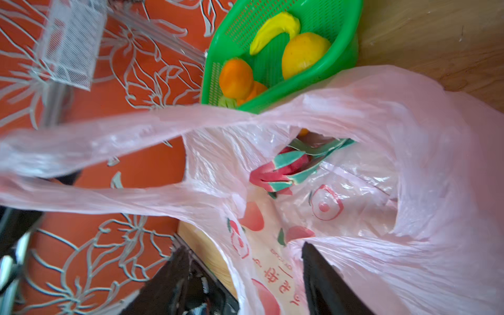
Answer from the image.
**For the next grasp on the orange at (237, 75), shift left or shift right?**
Left

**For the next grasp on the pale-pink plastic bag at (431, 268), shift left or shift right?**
Right

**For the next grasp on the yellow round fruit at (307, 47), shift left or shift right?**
Right

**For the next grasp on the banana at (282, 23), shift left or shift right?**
Right

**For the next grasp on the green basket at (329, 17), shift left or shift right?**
Right

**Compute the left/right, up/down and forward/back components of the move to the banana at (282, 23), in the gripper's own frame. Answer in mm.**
Right by 80 mm, up by 146 mm, forward by 374 mm

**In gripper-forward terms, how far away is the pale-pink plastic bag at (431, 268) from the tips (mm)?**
10 mm

